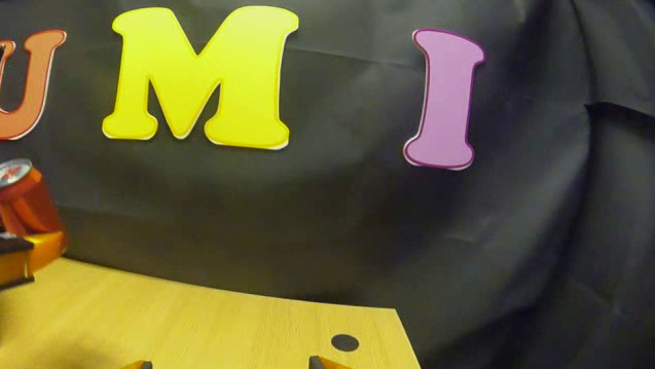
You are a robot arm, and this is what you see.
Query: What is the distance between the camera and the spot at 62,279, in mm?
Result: 489mm
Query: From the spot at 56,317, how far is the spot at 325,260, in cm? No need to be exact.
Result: 53cm
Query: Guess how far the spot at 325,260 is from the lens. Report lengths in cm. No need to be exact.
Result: 63cm
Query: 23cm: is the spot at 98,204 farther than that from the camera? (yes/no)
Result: yes
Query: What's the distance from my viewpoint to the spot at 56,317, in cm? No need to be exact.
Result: 38cm
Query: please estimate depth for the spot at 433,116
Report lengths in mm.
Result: 569mm
